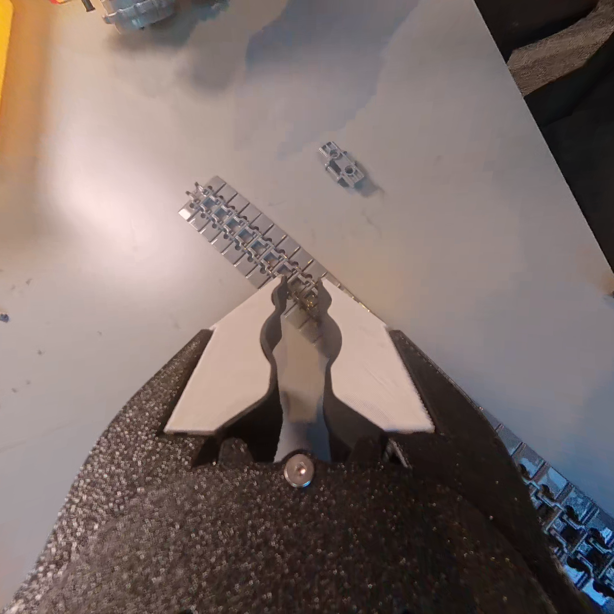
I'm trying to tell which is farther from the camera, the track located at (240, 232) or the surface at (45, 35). surface at (45, 35)
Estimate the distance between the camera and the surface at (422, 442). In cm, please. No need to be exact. 6
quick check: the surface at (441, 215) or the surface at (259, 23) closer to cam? surface at (441, 215)
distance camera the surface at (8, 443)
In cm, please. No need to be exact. 16
